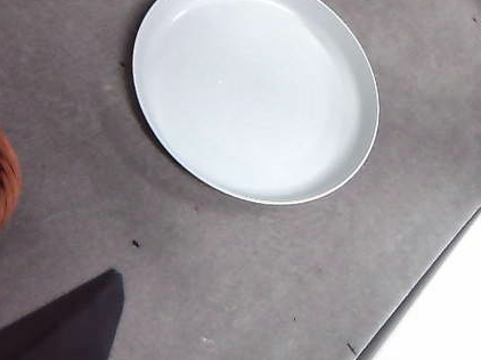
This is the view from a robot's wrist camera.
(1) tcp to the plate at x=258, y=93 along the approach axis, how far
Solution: Still 10.8 inches.
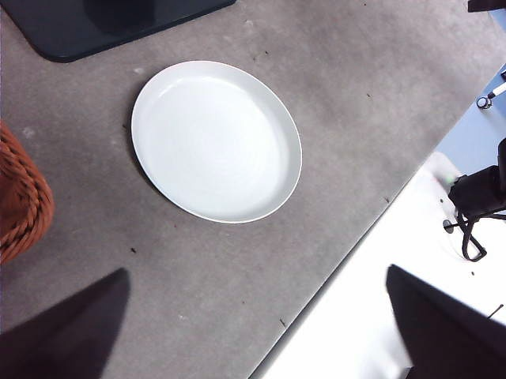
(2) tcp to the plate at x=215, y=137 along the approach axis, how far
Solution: Still 11.0 inches.
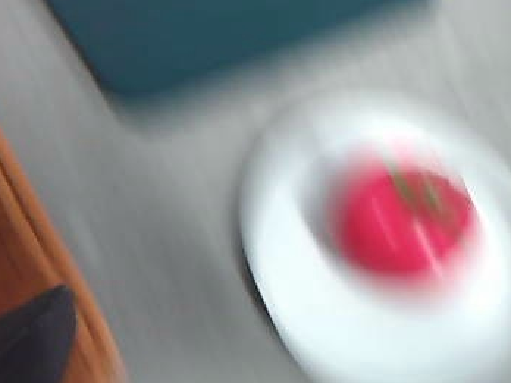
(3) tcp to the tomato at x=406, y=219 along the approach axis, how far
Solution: Still 8.4 inches.
